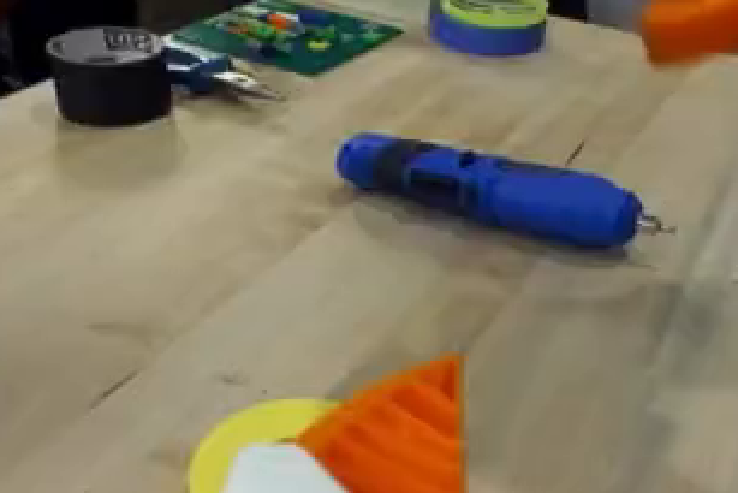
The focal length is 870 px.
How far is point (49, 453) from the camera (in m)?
0.385
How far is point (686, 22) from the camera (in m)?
0.194
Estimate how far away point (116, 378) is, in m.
0.430
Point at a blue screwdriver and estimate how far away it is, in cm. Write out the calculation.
Location: (568, 208)
Edges: (337, 160), (667, 226)
Apparent span = √((667 - 337)² + (226 - 160)²) = 337 px
Physical span ≈ 23.0 cm
Depth = focal length × physical span / apparent span = 870 × 23.0 / 337 = 59.4 cm
